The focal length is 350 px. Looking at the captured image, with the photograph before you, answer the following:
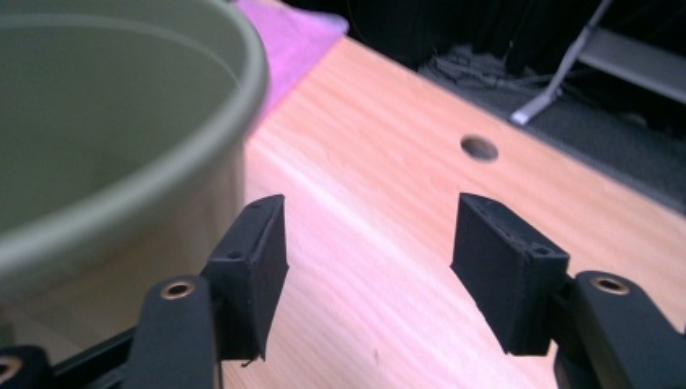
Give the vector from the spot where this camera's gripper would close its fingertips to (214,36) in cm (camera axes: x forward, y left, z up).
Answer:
(7.4, 7.7, 9.1)

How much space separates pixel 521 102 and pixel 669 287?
5.636 ft

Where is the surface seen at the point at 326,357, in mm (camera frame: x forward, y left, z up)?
(260, 12, -121)

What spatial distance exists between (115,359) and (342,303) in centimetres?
23.9

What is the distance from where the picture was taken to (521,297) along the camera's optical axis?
71 millimetres

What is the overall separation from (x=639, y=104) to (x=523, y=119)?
679mm

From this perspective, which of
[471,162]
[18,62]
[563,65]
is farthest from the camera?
[563,65]

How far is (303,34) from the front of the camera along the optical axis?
24.08 inches

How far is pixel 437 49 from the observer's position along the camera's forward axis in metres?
1.995

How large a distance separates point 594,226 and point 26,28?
501 millimetres

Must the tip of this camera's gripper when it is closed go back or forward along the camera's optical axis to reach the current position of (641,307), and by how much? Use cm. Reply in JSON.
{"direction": "back", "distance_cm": 5.5}

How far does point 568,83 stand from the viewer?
1.939 meters

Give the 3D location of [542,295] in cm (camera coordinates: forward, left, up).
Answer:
(7.0, -4.0, -2.0)

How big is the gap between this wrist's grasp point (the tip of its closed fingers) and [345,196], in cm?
25.6

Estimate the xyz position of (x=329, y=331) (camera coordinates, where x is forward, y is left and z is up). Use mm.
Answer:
(272, 10, -106)

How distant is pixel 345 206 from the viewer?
0.360 m

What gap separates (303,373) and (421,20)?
1.753m

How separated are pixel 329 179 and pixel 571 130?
1.777 m

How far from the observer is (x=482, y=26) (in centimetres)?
206.7

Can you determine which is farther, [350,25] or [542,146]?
[350,25]

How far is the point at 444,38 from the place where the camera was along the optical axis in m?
1.982

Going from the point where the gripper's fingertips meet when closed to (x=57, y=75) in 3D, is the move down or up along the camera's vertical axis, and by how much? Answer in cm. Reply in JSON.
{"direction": "up", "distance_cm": 7.4}

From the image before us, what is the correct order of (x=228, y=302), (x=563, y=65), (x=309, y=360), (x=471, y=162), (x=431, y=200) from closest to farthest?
(x=228, y=302) → (x=309, y=360) → (x=431, y=200) → (x=471, y=162) → (x=563, y=65)

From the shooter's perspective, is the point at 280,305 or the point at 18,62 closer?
the point at 18,62

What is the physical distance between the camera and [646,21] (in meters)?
1.567

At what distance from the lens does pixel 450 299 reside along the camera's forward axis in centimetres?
30.2
